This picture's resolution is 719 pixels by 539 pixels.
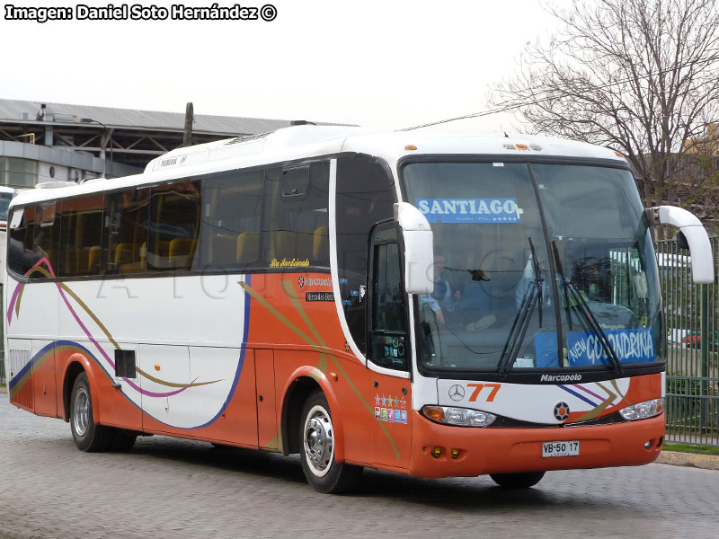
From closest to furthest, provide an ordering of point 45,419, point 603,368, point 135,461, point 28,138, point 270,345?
point 603,368
point 270,345
point 135,461
point 45,419
point 28,138

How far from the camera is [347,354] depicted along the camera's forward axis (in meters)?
10.7

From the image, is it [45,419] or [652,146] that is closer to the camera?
[45,419]

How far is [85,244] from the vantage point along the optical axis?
16078 mm

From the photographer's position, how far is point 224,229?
12.9 m

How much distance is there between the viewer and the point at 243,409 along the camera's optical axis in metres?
12.5

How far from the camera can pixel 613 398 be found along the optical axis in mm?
10070

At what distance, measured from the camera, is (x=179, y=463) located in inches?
564

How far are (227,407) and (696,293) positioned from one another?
7.11 m

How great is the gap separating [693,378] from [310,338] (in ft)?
23.7

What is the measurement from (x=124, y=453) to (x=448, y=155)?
7725mm

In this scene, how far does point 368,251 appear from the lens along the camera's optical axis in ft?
34.4

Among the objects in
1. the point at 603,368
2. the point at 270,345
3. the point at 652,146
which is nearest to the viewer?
the point at 603,368

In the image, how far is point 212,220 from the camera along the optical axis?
1321 cm

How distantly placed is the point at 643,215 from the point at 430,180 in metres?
2.05

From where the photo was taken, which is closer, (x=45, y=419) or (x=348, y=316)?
(x=348, y=316)

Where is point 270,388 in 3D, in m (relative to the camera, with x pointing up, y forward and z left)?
(-1.21, 12.01, 0.90)

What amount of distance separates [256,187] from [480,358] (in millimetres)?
3853

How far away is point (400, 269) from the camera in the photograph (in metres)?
10.1

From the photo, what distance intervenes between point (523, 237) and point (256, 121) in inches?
2663

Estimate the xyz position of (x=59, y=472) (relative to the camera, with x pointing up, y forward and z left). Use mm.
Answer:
(-2269, 13258, 3356)

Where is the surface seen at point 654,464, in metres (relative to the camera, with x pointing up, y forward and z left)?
(-2.55, 15.48, -3.86)

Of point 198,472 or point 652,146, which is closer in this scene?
point 198,472
